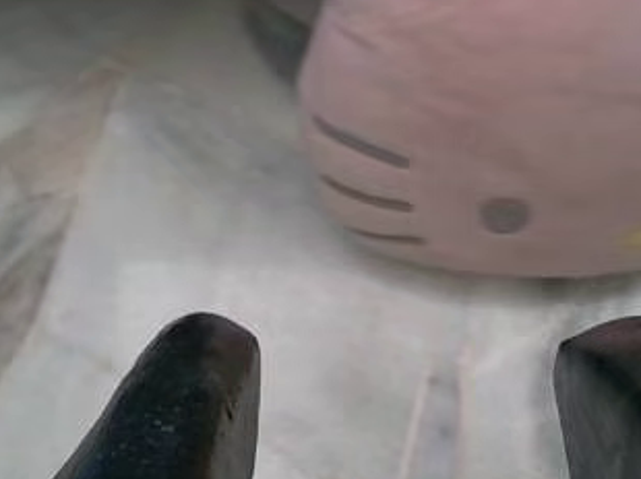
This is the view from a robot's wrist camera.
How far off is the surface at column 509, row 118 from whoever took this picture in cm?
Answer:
46.5
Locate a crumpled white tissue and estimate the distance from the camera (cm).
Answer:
not in the image
